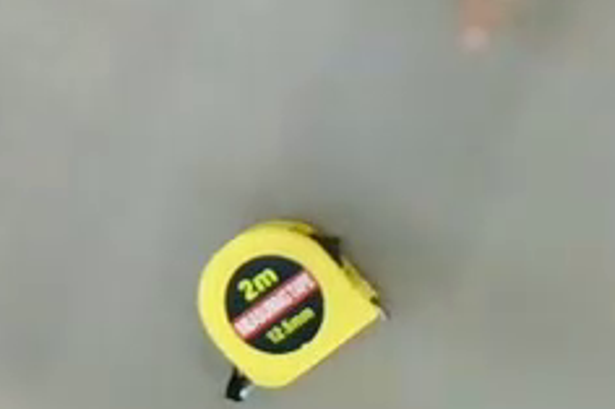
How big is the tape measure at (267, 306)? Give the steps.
Real size ~ 6.0 cm
Edge pixels: (217, 342), (343, 253)
Size in pixels = sqrt((343 - 217)**2 + (342 - 253)**2) = 154 px
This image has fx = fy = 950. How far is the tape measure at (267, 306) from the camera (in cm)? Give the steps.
Distance from the camera = focal length * real size / size in pixels = 950 * 6.0 / 154 = 37.0 cm
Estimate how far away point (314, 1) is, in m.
0.35
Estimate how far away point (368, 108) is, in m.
0.35
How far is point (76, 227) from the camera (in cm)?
38.6
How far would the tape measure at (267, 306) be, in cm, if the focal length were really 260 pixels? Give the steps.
Distance from the camera = focal length * real size / size in pixels = 260 * 6.0 / 154 = 10.1 cm
